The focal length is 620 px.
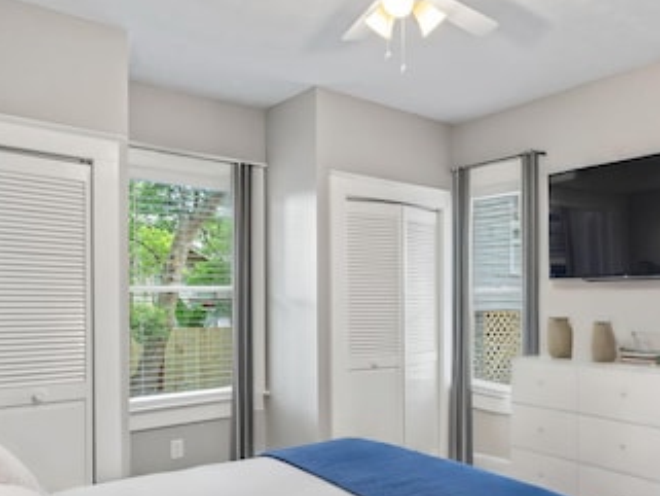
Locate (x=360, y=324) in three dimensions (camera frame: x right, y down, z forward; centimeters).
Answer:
(23, 53, 426)

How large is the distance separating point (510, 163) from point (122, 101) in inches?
98.4

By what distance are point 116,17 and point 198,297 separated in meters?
1.83

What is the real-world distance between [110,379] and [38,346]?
1.22 ft

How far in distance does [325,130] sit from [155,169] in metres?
1.13

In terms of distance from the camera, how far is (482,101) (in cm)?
433

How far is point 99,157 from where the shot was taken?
11.4 ft

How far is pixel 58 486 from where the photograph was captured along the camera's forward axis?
3.25m

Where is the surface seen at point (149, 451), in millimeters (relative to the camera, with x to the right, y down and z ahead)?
(-1136, 1331, 4226)

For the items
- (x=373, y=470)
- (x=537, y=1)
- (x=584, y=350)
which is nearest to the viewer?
(x=373, y=470)

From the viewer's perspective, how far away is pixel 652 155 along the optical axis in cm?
334

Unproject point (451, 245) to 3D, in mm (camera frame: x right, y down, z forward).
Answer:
(957, -14, 4740)

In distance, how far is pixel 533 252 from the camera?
4122 mm

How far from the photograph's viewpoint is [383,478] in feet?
7.33

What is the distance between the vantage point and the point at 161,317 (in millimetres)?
4351

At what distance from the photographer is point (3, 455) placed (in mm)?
1846

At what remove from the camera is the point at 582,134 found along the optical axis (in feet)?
12.7

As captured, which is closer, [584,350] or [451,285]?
[584,350]

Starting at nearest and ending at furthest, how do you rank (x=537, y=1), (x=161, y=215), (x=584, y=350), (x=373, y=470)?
(x=373, y=470), (x=537, y=1), (x=584, y=350), (x=161, y=215)

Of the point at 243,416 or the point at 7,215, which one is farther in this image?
the point at 243,416

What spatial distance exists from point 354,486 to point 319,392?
73.8 inches

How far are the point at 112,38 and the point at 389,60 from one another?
1.46 metres

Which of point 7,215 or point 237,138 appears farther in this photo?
point 237,138
